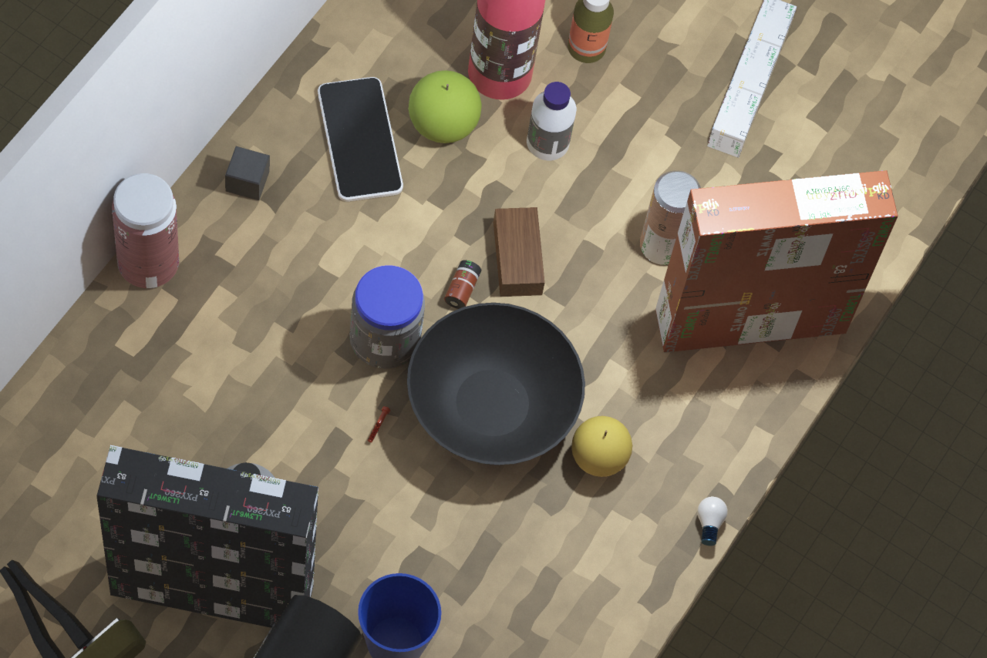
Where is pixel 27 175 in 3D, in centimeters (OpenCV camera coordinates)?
(-46.2, -15.3, 271.3)

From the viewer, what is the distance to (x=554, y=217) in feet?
10.303

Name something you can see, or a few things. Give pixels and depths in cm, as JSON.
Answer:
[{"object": "jar", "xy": [146, 230], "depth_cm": 294.0}]

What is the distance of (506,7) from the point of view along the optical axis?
303.2 centimetres

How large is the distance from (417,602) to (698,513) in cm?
33.1

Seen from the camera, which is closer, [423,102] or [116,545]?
[116,545]

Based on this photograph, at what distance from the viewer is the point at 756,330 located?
10.037 feet

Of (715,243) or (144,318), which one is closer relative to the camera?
(715,243)

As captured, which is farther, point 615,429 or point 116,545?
point 615,429

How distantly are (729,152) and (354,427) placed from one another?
56.2 cm

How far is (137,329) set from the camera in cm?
303.8

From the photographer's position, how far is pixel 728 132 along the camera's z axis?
3.158 meters

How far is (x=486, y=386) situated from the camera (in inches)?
119.53

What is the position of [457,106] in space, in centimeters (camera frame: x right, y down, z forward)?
(-4.1, -25.3, 311.1)

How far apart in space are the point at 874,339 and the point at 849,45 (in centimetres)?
80.8

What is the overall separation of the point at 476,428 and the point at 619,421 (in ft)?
0.527

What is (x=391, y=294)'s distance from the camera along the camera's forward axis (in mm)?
2958

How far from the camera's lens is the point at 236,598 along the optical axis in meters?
2.836
